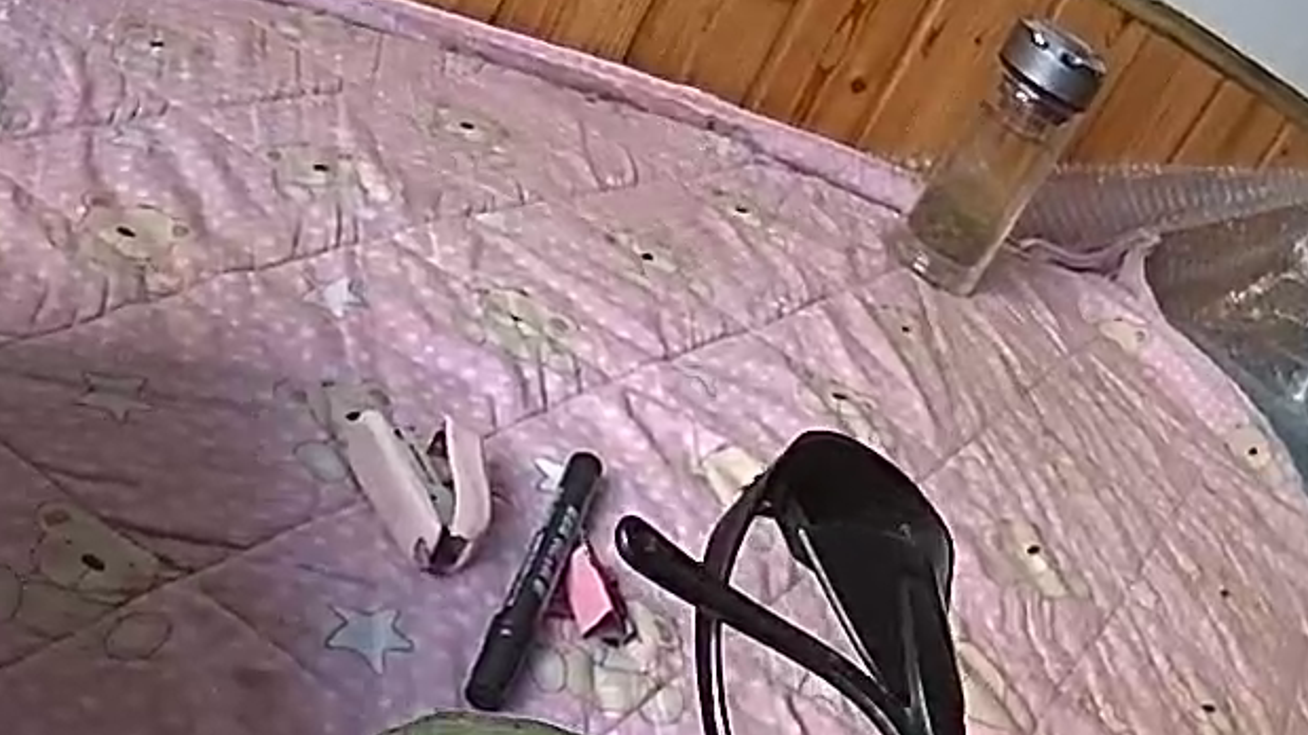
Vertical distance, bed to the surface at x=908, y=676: 188 millimeters
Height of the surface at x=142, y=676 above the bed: 0 millimeters
